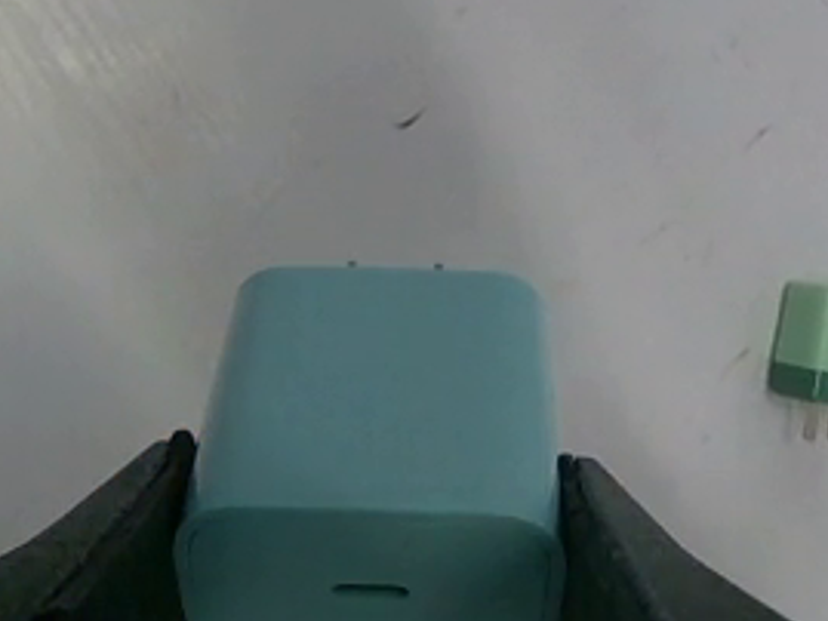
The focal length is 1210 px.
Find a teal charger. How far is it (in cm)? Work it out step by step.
Location: (367, 524)
Edges: (197, 460), (554, 471)
Size in pixels = √((554 − 197)² + (471 − 460)²) = 357 px
Real size ≈ 3.8 cm
Depth = focal length × real size ÷ size in pixels = 1210 × 3.8 ÷ 357 = 12.9 cm
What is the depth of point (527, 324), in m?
0.149
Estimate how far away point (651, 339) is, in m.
0.453
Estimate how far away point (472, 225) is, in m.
0.415
